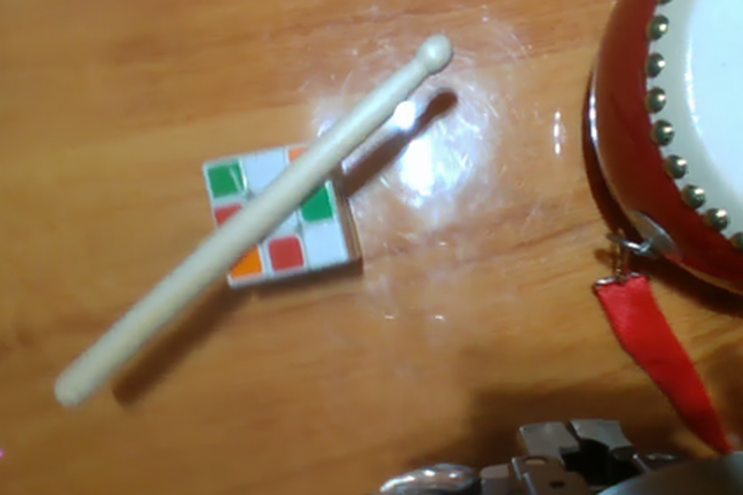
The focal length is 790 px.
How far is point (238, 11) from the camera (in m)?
0.41
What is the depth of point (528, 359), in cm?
40.7
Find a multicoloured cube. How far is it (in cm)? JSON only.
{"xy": [310, 245], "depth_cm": 35.2}
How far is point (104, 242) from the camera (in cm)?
41.0
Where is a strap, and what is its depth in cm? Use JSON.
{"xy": [633, 312], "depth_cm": 39.3}
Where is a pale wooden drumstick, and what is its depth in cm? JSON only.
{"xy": [259, 217], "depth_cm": 34.2}
